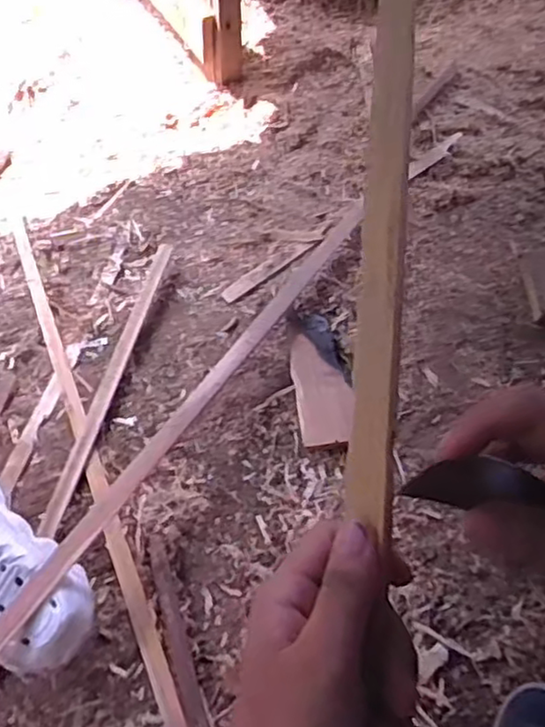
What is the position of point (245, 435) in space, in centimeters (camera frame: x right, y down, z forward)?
(-3.4, 8.7, 86.9)

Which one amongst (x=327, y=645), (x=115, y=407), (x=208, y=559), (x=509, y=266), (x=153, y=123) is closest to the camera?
(x=327, y=645)

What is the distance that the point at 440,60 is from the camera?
1.255 m

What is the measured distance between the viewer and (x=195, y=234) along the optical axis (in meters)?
1.031

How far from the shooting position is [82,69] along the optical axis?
4.571ft

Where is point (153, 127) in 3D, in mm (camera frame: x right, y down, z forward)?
(-213, -421, 1158)

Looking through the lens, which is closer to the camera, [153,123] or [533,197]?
[533,197]

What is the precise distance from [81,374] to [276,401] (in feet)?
0.860

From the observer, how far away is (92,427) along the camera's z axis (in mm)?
864

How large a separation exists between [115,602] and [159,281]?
0.417 meters

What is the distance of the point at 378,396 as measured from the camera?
30.8cm

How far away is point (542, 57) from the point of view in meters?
1.221

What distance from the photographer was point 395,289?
312 mm

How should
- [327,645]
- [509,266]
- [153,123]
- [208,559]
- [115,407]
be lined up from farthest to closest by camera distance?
[153,123]
[509,266]
[115,407]
[208,559]
[327,645]

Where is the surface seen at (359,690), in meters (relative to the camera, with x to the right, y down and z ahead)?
(0.033, 0.122, 0.277)

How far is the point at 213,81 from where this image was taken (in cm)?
116.1

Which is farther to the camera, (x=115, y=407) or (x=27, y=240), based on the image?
(x=27, y=240)

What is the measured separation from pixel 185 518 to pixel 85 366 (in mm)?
252

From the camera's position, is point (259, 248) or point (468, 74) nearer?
point (259, 248)

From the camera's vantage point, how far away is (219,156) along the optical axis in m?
1.090

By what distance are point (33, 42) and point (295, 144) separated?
872 millimetres

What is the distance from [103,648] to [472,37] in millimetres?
1229

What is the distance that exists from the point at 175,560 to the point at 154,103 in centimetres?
82.5
